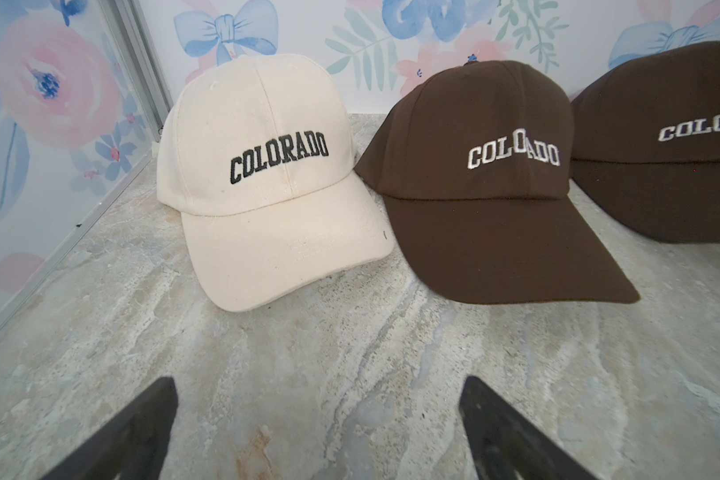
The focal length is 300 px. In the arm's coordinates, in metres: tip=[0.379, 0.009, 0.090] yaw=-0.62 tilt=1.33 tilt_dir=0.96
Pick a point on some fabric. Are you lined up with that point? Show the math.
Fabric: pixel (283, 221)
Where the gripper would land, going straight down: (327, 459)
Offset right in the picture ~ -0.029 m
Offset up in the picture ~ 0.130 m
Picture right, in the arm's axes = (cos(yaw), sin(yaw)) = (cos(-0.62), sin(-0.62)) = (0.814, -0.581)
Picture up, in the arm's axes = (-sin(yaw), cos(yaw)) = (0.581, 0.814)
Move = offset right * picture right + offset up * picture up = -0.029 * (0.814, -0.581) + 0.130 * (0.581, 0.814) = (0.052, 0.123) m
New position = tip + move = (0.379, 0.009) + (0.052, 0.123) = (0.431, 0.132) m
Distance to move = sqrt(0.052**2 + 0.123**2) = 0.134 m
Lined up (within 0.02 m)? 0.134 >= 0.02, so no
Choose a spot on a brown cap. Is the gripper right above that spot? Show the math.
Brown cap: pixel (465, 160)
Where the gripper would land, going straight down: (327, 459)
Offset right in the picture ~ 0.114 m
Offset up in the picture ~ 0.164 m
Picture right, in the arm's axes = (cos(yaw), sin(yaw)) = (cos(-0.62), sin(-0.62)) = (0.814, -0.581)
Picture up, in the arm's axes = (-sin(yaw), cos(yaw)) = (0.581, 0.814)
Move = offset right * picture right + offset up * picture up = 0.114 * (0.814, -0.581) + 0.164 * (0.581, 0.814) = (0.188, 0.067) m
New position = tip + move = (0.379, 0.009) + (0.188, 0.067) = (0.567, 0.076) m
Distance to move = sqrt(0.188**2 + 0.067**2) = 0.200 m
Lined up (within 0.02 m)? 0.200 >= 0.02, so no
